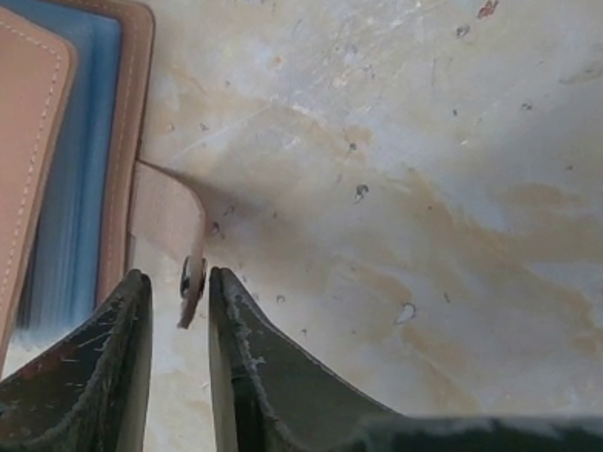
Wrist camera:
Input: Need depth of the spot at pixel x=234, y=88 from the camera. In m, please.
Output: 0.160 m
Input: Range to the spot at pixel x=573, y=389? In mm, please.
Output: 151 mm
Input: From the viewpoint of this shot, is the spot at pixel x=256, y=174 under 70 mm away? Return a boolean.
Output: false
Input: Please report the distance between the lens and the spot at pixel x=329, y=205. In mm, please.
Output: 159 mm
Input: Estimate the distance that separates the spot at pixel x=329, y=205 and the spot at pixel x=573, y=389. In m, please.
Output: 0.064 m
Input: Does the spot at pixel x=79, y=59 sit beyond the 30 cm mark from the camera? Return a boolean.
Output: false
